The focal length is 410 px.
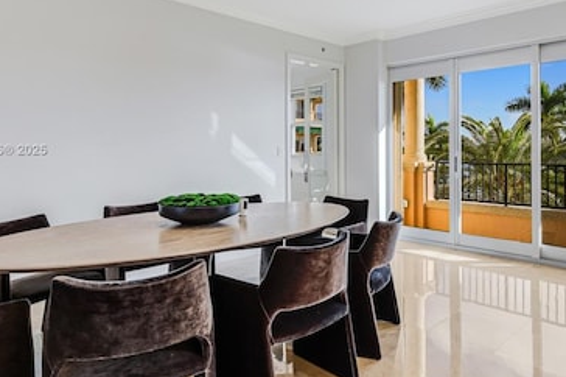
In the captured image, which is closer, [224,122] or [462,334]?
[462,334]

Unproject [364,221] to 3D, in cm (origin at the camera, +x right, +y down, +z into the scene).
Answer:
(68, 26, 327)

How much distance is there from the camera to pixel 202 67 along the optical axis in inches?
168

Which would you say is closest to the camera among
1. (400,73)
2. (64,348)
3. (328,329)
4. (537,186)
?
(64,348)

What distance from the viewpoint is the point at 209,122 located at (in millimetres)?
4357

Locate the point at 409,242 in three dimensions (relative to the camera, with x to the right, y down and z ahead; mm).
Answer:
(1659, 682, 5167)

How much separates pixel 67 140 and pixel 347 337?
8.91 ft

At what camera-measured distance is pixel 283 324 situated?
6.40ft

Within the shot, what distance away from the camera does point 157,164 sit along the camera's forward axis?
159 inches

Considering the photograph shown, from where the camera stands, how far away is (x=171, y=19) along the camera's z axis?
401 cm

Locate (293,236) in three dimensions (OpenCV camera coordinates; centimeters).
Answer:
(7, 24, 214)

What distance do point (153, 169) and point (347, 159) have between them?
261 centimetres

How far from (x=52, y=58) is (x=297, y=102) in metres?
2.96

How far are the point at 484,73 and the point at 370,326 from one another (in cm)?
337

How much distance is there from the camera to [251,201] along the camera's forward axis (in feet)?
12.0

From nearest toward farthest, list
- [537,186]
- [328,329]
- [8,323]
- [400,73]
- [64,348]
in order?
[64,348]
[8,323]
[328,329]
[537,186]
[400,73]

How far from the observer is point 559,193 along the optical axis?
12.7ft

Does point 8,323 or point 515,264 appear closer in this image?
point 8,323

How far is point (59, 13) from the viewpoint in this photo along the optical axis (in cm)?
345

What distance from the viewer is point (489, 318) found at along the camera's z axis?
2808 mm

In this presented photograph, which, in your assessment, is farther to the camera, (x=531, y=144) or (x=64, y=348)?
(x=531, y=144)

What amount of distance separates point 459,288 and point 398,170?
2239 mm

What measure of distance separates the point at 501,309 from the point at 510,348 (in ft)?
2.00
